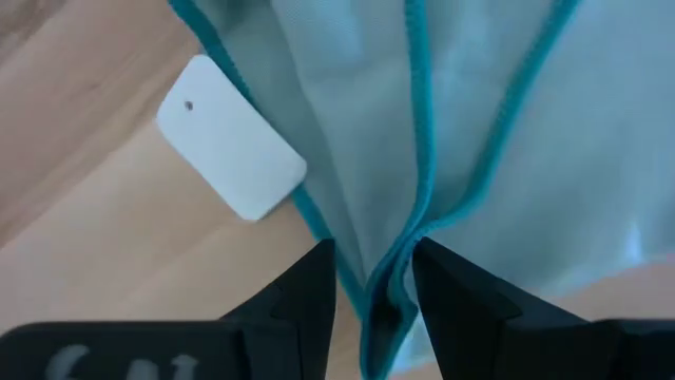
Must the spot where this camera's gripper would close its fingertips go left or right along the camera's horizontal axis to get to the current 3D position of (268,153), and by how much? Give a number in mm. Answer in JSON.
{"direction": "left", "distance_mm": 35}

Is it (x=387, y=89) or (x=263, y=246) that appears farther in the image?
(x=263, y=246)

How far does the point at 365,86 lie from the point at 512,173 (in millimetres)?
57

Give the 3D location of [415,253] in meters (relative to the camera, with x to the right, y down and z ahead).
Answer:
(0.022, 0.018, 0.101)

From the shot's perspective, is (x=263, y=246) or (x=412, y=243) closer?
(x=412, y=243)

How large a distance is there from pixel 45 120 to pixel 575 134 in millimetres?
182

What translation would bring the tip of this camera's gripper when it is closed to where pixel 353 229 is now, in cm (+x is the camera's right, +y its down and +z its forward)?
(-0.5, -0.6, 1.2)

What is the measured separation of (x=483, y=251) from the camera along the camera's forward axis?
120 mm

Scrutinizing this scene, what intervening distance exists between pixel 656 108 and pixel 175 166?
0.530ft

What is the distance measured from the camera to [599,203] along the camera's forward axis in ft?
0.375

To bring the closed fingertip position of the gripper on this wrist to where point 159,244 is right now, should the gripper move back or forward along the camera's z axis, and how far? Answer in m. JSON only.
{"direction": "forward", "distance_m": 0.021}

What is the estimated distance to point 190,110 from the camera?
0.378 feet

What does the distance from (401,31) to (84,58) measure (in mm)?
106

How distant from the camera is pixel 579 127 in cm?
11.0

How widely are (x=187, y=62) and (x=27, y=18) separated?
0.176 feet

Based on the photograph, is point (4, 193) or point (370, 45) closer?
point (370, 45)

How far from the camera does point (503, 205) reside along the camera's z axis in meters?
0.116

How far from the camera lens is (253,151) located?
4.71 inches

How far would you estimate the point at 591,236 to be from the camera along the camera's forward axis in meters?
0.117

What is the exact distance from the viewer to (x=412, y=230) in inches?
4.50

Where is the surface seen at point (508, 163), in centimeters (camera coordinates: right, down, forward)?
(5.6, -1.0, 11.3)

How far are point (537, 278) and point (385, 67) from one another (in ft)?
0.300

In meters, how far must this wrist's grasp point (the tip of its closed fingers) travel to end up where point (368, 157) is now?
0.031

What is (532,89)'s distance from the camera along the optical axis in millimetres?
108

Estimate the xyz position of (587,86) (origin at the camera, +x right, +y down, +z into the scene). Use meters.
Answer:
(0.078, -0.034, 0.107)
